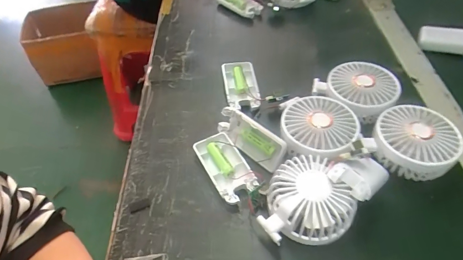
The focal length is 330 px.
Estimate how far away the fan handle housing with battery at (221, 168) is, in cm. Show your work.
Edge pixels: (201, 140), (239, 201)
Real size ~ 8.5 cm
Apparent size = sqrt((239 - 201)**2 + (201 - 140)**2) = 72 px
Distance from the camera = focal length * real size / apparent size = 330 * 8.5 / 72 = 39.0 cm
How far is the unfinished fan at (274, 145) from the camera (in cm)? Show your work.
Edge pixels: (219, 123), (355, 138)
Real size ~ 16.6 cm
Apparent size = sqrt((355 - 219)**2 + (138 - 123)**2) = 137 px
Distance from the camera = focal length * real size / apparent size = 330 * 16.6 / 137 = 40.0 cm
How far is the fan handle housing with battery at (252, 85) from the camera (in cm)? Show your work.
Edge pixels: (244, 61), (252, 108)
Real size ~ 6.9 cm
Apparent size = sqrt((252 - 244)**2 + (108 - 61)**2) = 48 px
Distance from the camera = focal length * real size / apparent size = 330 * 6.9 / 48 = 47.4 cm
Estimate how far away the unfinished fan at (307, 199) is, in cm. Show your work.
Edge pixels: (257, 217), (355, 216)
Real size ~ 9.9 cm
Apparent size = sqrt((355 - 257)**2 + (217 - 216)**2) = 98 px
Distance from the camera = focal length * real size / apparent size = 330 * 9.9 / 98 = 33.3 cm
